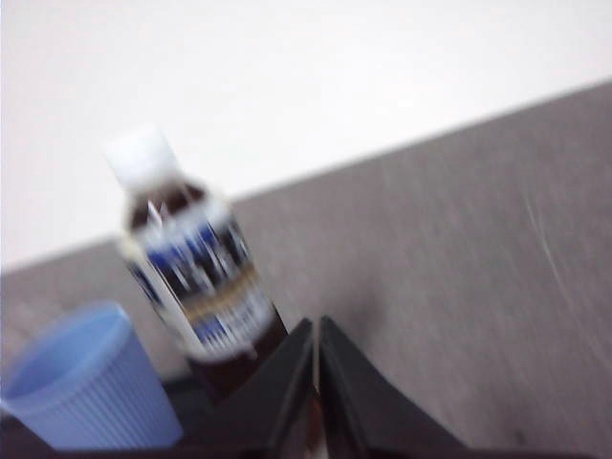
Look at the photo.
the cup at (87, 383) in-plane fingertip correction: 128mm to the left, then 97mm down
finger-to-dark bottle at (196, 277) gap: 111mm
distance from camera to the cup at (87, 383): 243mm
